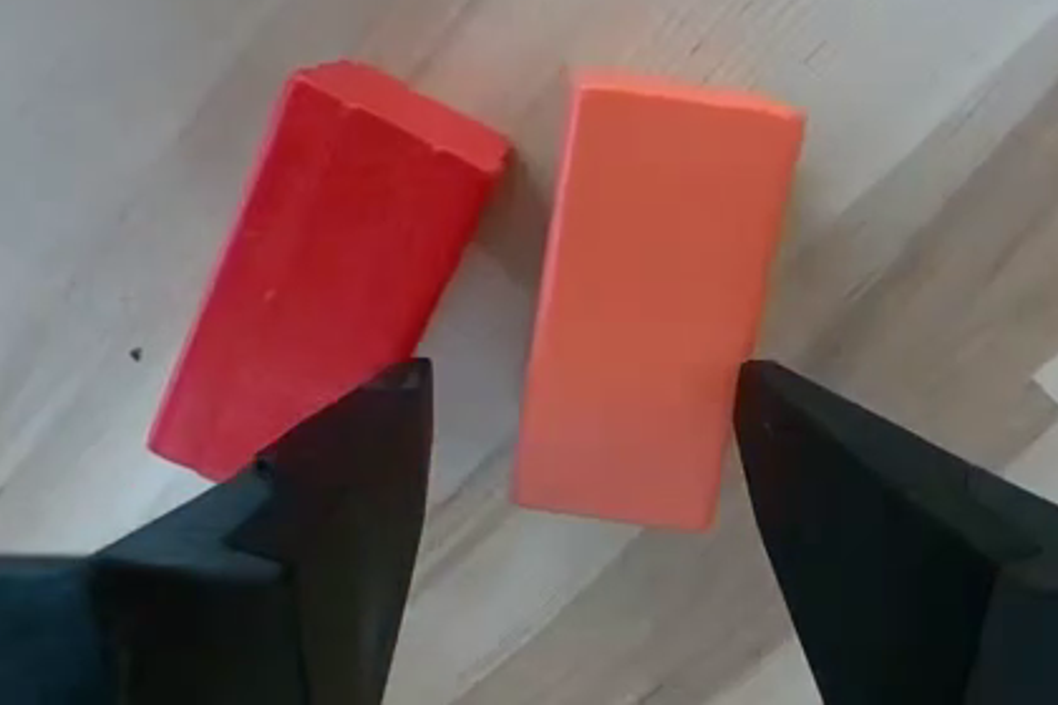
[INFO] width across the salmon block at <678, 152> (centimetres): 2.8
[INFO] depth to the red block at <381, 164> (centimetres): 10.1
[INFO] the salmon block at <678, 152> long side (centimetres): 5.9
